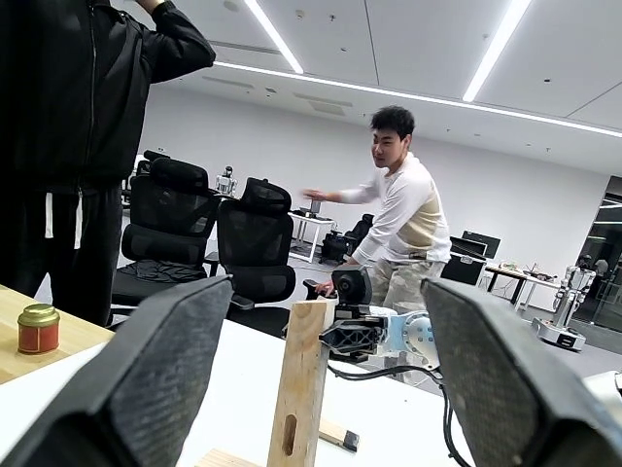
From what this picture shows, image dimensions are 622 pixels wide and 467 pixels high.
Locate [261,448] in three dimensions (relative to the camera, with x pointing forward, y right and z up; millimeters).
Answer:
(402, -79, -262)

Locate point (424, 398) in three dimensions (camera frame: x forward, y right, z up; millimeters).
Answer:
(605, 214, -293)

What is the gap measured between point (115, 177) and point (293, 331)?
0.899m

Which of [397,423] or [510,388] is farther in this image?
[397,423]

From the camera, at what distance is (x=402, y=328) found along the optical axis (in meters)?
0.376

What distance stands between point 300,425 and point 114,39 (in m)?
1.052

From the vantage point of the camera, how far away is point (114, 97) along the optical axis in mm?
809

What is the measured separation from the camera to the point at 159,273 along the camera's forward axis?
5.082ft

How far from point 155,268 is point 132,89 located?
3.266ft

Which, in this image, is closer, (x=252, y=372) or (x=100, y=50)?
(x=252, y=372)

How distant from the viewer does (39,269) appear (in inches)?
33.20

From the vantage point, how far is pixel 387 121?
47.28 inches

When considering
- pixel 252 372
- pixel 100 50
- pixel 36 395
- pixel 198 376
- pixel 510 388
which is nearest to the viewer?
pixel 510 388

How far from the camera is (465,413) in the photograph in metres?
0.071

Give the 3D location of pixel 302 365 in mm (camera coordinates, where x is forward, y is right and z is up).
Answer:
(256, -15, -96)

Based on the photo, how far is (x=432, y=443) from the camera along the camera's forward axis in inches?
19.13

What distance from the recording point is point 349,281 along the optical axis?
0.330 m

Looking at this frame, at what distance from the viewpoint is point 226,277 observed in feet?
0.308

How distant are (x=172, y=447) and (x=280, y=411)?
8.65 inches

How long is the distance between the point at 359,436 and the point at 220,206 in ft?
3.887

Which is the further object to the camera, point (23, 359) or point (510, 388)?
point (23, 359)

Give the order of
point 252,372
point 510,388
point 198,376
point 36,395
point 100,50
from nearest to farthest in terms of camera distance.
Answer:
point 510,388, point 198,376, point 36,395, point 252,372, point 100,50

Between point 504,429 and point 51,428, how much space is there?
2.97 inches
